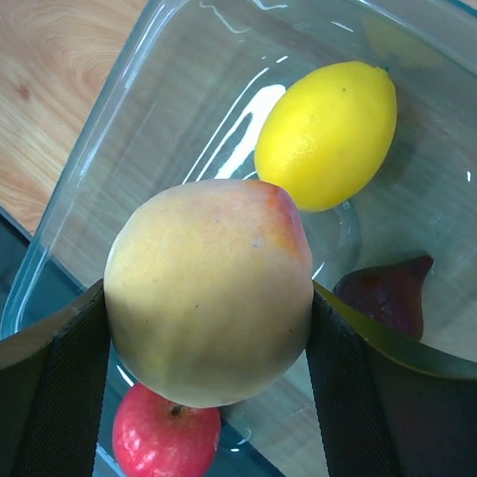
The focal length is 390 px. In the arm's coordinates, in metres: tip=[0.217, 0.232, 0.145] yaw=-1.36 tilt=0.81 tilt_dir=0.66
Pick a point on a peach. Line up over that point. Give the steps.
Peach: at (209, 288)
Going straight down, the gripper lands at: (211, 289)
Offset right in the picture ≈ 0.017 m
Offset up in the picture ≈ 0.012 m
Picture right, in the arm's axes = (cos(yaw), sin(yaw)) = (cos(-1.36), sin(-1.36)) = (0.209, -0.978)
Picture up, in the arm's axes = (-sin(yaw), cos(yaw)) = (0.978, 0.209)
Move = offset right × picture right + offset up × picture up = 0.017 × (0.209, -0.978) + 0.012 × (0.978, 0.209) = (0.015, -0.014) m
New position = tip + move = (0.217, 0.232) + (0.015, -0.014) = (0.232, 0.218) m
Length of the move = √(0.015² + (-0.014)²) = 0.021 m
Already lined up (within 0.02 m)? 0.021 ≥ 0.02, so no
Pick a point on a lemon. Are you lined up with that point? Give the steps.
Lemon: at (325, 138)
Going straight down, the gripper lands at: (211, 289)
Offset right in the picture ≈ 0.029 m
Offset up in the picture ≈ 0.061 m
Picture right, in the arm's axes = (cos(yaw), sin(yaw)) = (cos(-1.36), sin(-1.36)) = (0.209, -0.978)
Picture up, in the arm's axes = (-sin(yaw), cos(yaw)) = (0.978, 0.209)
Move = offset right × picture right + offset up × picture up = 0.029 × (0.209, -0.978) + 0.061 × (0.978, 0.209) = (0.066, -0.016) m
New position = tip + move = (0.217, 0.232) + (0.066, -0.016) = (0.283, 0.216) m
Length of the move = √(0.066² + (-0.016)²) = 0.068 m
Lined up (within 0.02 m)? 0.068 ≥ 0.02, so no
